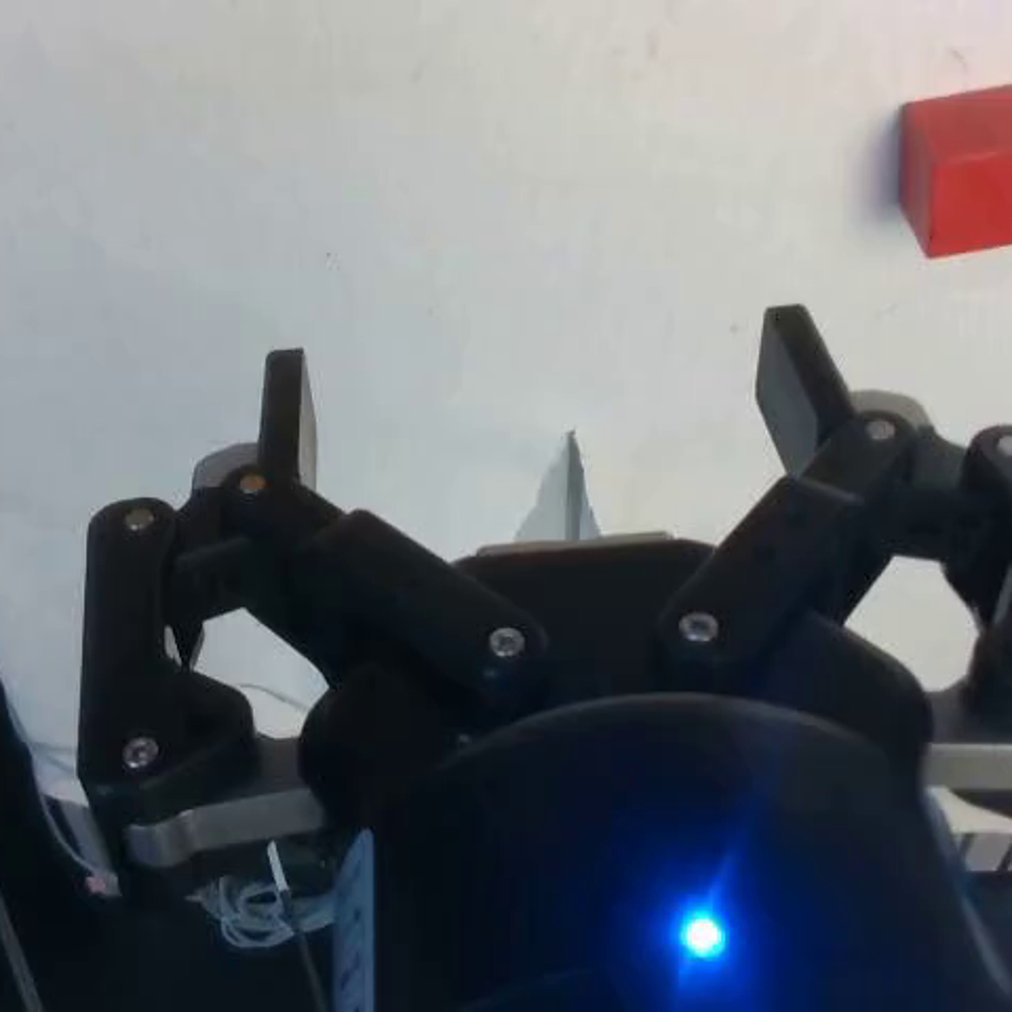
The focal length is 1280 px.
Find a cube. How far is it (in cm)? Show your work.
Location: (977, 171)
Edge pixels: (956, 93), (983, 249)
Apparent size = √((983 - 956)² + (249 - 93)²) = 158 px
Physical size ≈ 6.7 cm
Distance = focal length × physical size / apparent size = 1280 × 6.7 / 158 = 54.3 cm
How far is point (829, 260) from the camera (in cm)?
62.1
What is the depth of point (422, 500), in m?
0.743
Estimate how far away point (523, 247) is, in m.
0.617
